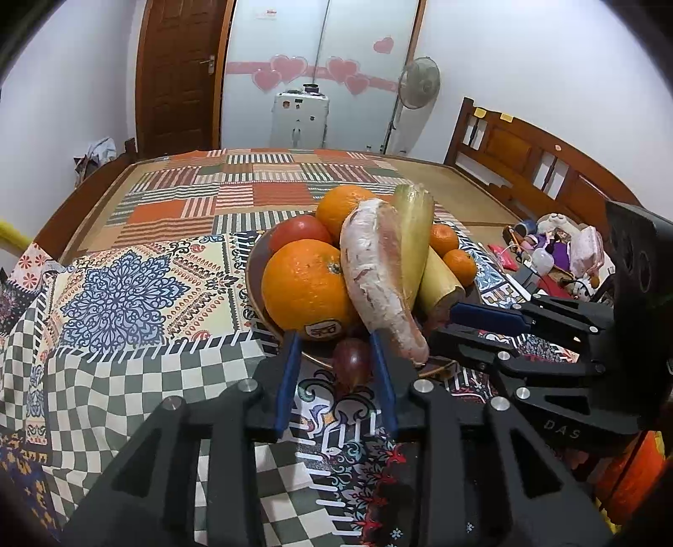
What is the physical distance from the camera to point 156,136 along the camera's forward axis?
1.830 meters

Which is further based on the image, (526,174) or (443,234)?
(526,174)

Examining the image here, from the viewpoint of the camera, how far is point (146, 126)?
1.713 meters

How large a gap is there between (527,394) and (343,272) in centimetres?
11.1

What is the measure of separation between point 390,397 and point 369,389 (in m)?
0.082

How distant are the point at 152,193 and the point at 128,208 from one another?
0.360ft

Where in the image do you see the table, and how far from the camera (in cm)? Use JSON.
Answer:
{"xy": [126, 295], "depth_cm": 17.1}

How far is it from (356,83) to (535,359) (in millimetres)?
2200

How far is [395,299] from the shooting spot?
12.5cm

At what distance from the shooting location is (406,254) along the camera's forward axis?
0.543 feet

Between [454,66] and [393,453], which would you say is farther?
[454,66]

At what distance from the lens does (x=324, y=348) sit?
0.146m

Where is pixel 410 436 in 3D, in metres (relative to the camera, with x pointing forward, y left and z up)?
(0.065, -0.022, -0.050)

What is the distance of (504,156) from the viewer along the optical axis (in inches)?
44.24

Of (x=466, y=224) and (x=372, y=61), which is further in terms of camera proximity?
(x=372, y=61)

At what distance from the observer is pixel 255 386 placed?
0.077 meters

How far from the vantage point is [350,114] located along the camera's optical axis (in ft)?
6.096

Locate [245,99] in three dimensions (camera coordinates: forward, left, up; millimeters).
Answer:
(1538, 690, 1298)
